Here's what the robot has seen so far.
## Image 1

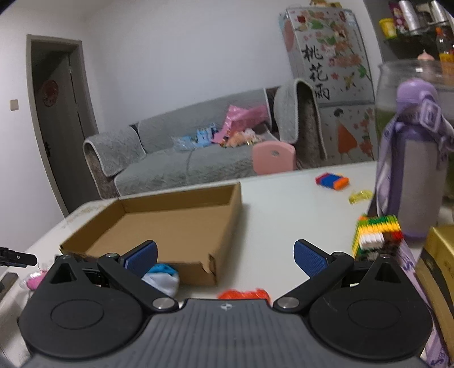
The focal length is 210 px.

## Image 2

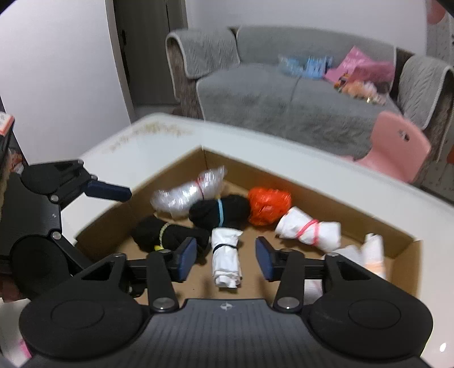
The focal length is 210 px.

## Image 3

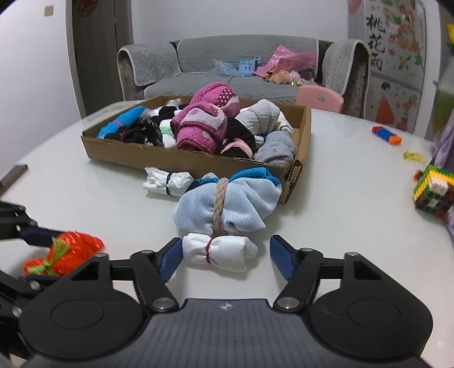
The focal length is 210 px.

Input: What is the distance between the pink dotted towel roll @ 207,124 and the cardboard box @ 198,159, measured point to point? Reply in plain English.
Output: I'd say 6 centimetres.
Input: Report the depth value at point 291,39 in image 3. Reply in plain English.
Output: It's roughly 121 centimetres from the lens.
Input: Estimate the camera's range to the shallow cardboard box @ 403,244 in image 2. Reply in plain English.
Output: It's about 17 centimetres away.
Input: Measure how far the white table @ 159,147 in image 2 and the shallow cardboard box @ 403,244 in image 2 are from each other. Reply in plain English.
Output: Best guess: 45 centimetres.
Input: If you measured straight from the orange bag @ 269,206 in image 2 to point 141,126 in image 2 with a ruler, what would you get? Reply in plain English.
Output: Just about 43 centimetres.
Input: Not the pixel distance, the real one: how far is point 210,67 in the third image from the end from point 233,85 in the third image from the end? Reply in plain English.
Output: approx 26 centimetres
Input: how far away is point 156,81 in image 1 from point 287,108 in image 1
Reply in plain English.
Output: My estimate is 127 centimetres.
